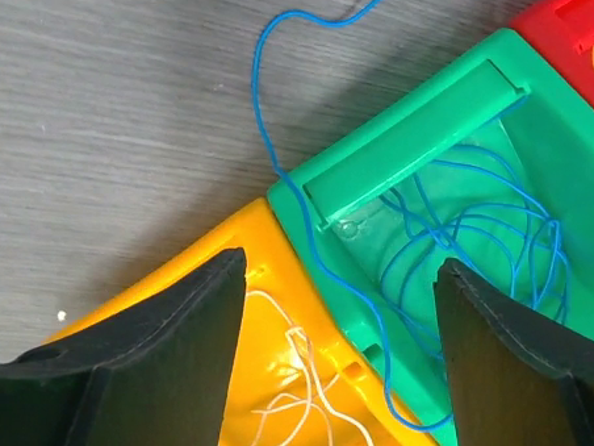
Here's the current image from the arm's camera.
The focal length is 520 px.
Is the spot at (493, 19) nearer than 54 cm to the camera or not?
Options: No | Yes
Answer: Yes
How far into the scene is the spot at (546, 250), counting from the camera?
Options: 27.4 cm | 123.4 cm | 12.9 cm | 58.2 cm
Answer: 27.4 cm
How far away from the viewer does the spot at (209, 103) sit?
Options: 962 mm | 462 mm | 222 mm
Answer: 222 mm
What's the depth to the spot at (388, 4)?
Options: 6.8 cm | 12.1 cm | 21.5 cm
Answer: 21.5 cm
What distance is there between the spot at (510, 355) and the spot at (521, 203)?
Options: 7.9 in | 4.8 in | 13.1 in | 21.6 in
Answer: 7.9 in
